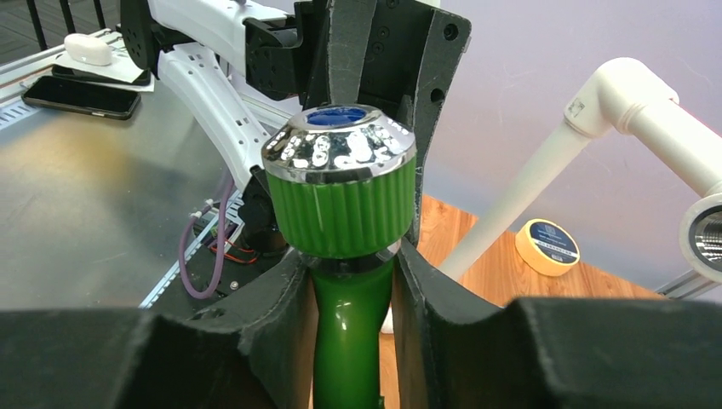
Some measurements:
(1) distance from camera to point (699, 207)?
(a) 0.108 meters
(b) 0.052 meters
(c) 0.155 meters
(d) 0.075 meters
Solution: c
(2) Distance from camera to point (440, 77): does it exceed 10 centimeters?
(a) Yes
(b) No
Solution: a
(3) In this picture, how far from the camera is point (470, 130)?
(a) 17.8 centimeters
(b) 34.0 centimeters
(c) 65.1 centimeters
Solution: c
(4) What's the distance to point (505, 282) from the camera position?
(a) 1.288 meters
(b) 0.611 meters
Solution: b
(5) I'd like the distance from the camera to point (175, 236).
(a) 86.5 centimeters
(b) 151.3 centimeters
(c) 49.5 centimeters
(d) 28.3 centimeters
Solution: c
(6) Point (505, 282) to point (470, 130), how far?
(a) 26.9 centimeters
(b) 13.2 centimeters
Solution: a
